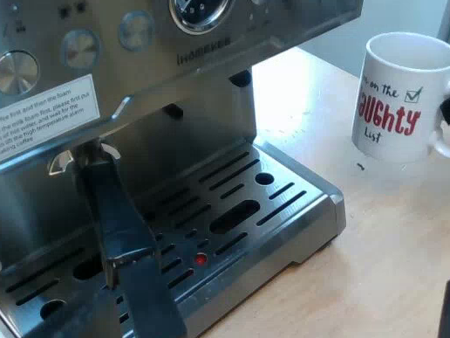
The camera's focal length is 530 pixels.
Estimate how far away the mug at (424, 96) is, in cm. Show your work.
True size: about 11.3 cm
Edge pixels: (415, 160), (434, 38)
Size in pixels = sqrt((434 - 415)^2 + (160 - 38)^2) = 123 px
Depth = focal length * true size / size in pixels = 530 * 11.3 / 123 = 48.7 cm
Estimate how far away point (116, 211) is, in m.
0.270
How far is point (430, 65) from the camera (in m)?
0.498
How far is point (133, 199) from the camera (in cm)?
47.4
